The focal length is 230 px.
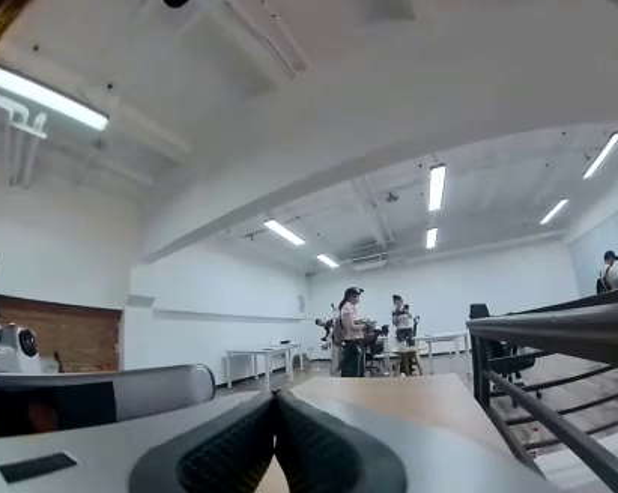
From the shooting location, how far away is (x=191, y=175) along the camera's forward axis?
8.758ft

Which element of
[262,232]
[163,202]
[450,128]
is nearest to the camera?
[450,128]

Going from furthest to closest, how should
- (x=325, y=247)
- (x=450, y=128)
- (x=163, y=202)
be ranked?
(x=325, y=247), (x=163, y=202), (x=450, y=128)

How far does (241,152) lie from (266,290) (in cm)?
411.8

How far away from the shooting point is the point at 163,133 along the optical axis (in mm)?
2472

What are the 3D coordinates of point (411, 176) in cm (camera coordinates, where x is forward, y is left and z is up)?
(439.0, -202.4, 139.8)

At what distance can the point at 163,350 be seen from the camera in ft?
9.718

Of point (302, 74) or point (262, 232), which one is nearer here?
point (302, 74)

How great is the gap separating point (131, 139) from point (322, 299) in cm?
658.2

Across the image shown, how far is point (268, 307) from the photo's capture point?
567.0cm

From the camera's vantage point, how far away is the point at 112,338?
2.296 m

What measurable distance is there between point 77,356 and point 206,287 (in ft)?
8.349

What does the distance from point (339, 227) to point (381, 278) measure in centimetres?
229.5

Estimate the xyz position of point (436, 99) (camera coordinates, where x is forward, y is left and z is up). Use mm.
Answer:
(1548, -994, 1132)

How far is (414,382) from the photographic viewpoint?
105.9 centimetres

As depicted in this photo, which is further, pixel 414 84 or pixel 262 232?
pixel 262 232

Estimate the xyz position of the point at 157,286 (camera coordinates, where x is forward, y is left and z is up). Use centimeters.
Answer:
(313.1, 244.5, -59.9)

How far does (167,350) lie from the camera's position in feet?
9.971

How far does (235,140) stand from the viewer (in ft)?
7.926

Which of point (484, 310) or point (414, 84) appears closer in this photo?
point (414, 84)

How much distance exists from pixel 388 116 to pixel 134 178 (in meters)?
3.471

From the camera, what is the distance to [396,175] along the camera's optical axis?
431.3cm

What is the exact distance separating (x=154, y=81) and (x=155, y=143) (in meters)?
0.793
